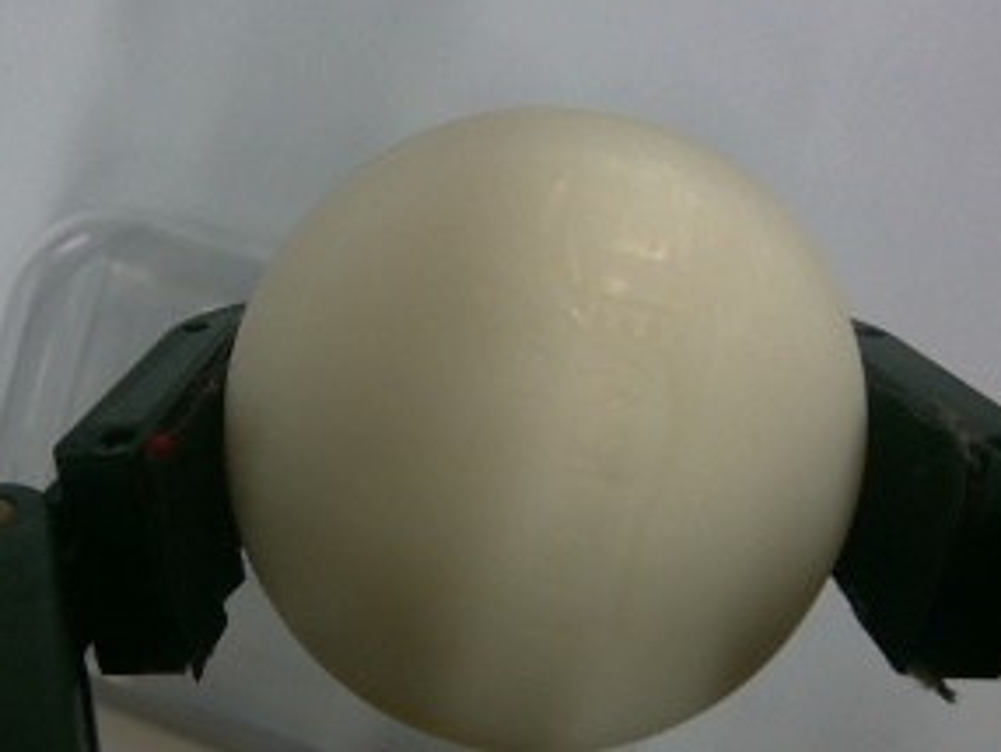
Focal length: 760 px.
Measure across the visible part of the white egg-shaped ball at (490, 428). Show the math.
Physical span: about 6.5 cm
Edge pixels: (229, 428), (862, 428)
Span in pixels = 862 - 229 = 633 px
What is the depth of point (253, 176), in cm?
15.4
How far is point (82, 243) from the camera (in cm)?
15.8
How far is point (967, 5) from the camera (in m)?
0.14
